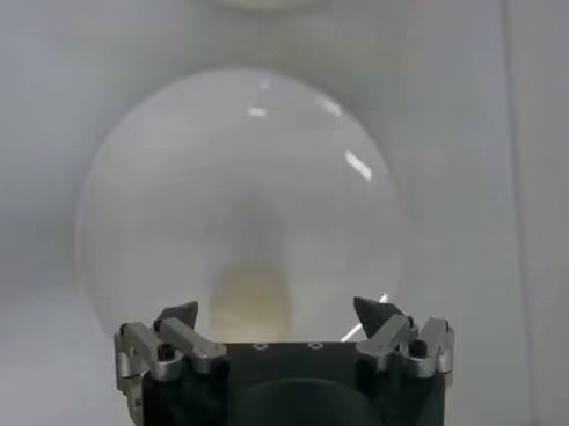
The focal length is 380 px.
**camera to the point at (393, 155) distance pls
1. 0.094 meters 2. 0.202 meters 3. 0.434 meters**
3.

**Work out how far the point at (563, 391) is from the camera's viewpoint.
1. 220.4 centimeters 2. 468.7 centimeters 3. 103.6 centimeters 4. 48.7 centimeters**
4.

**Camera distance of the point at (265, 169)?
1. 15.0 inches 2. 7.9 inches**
1.

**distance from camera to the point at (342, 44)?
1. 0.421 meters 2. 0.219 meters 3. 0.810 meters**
1.

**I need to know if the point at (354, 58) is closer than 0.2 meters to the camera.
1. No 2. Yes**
1.

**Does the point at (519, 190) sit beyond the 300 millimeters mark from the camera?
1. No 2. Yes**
2.

